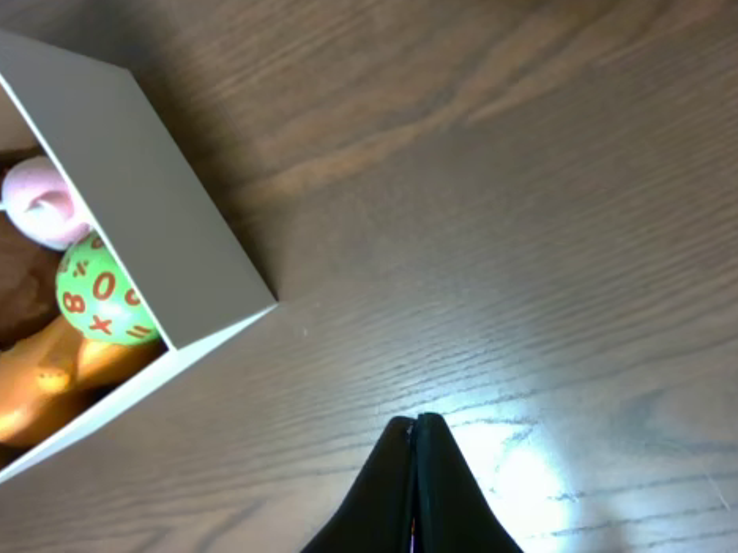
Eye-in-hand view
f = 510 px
Q: How far is it from the fingertips to the pink toy at pixel (44,208) in cm? No need to be exact.
A: The gap from the gripper tips to the pink toy at pixel (44,208) is around 30 centimeters.
Q: Which way should the end effector shift to line up with the green ball, left or right?
A: With respect to the fingers, the green ball is located on the left.
Q: How far in the gripper's pointing direction does the yellow toy at pixel (30,388) lie beyond the fingertips in cm? No need to be exact.
A: Depth-wise, along the approach, the yellow toy at pixel (30,388) lies in front of the fingers by 17 centimeters.
Q: How far must I translate sideways so my jaws align with the yellow toy at pixel (30,388) in cm? No need to be exact.
A: The TCP must translate sideways to align with the yellow toy at pixel (30,388), by 23 centimeters left.
